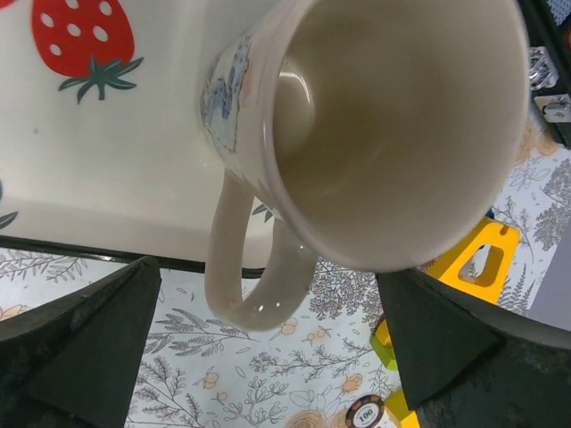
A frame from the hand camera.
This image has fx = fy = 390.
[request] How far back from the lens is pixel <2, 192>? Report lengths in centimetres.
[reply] 19.1 centimetres
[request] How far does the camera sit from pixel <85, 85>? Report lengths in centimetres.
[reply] 19.4 centimetres
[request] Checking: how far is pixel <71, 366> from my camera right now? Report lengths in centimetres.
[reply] 8.3 centimetres
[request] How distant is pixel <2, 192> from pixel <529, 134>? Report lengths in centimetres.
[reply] 38.7 centimetres
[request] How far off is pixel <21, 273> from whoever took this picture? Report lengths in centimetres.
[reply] 20.8 centimetres
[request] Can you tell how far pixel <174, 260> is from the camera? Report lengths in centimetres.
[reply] 22.5 centimetres
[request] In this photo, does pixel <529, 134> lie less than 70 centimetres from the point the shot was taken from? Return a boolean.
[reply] True
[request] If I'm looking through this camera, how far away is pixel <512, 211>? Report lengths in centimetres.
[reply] 35.5 centimetres
